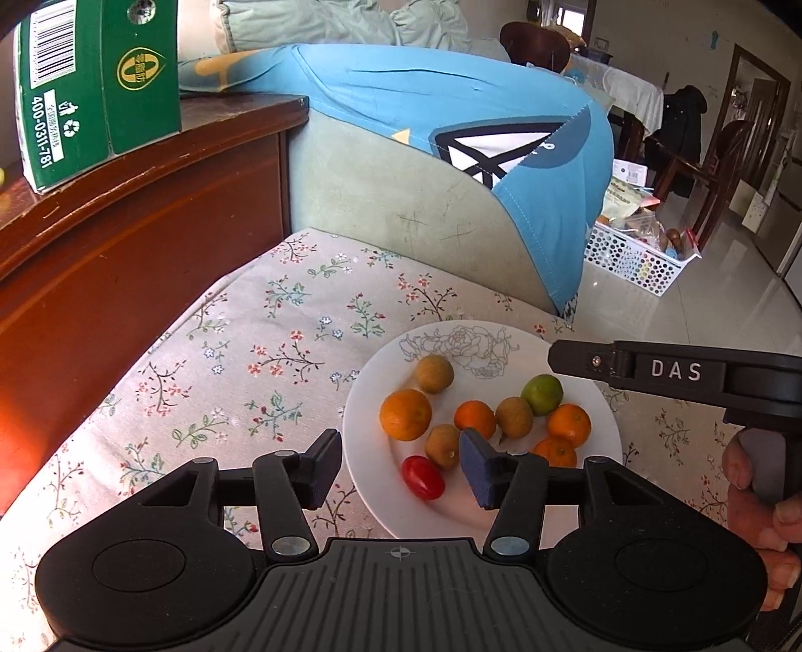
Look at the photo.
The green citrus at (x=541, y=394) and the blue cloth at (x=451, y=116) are 23.8 cm apart.
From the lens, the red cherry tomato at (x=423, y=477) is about 21.4 cm away.
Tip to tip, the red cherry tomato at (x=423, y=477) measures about 3.2 cm.
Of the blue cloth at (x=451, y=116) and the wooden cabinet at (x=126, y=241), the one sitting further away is the blue cloth.
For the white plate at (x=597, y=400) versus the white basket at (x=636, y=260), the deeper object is the white basket.
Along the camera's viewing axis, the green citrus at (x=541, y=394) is 25.2 cm out.
